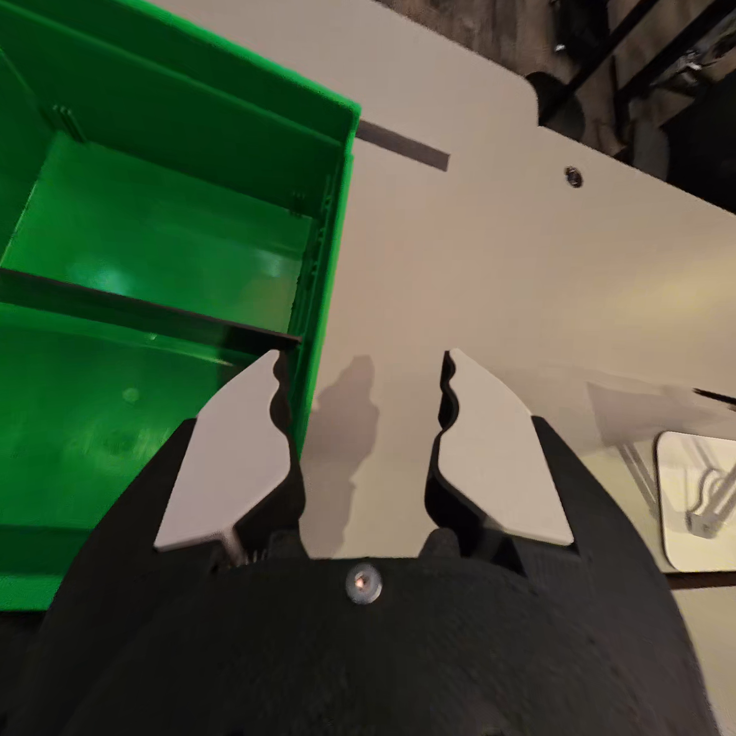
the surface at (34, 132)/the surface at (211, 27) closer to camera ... the surface at (34, 132)
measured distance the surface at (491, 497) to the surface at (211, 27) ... 421 mm
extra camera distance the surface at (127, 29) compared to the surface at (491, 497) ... 92 mm
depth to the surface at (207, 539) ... 60 mm
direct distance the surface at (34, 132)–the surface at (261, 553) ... 307 mm
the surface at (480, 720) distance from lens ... 38 mm
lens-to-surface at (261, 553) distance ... 70 mm
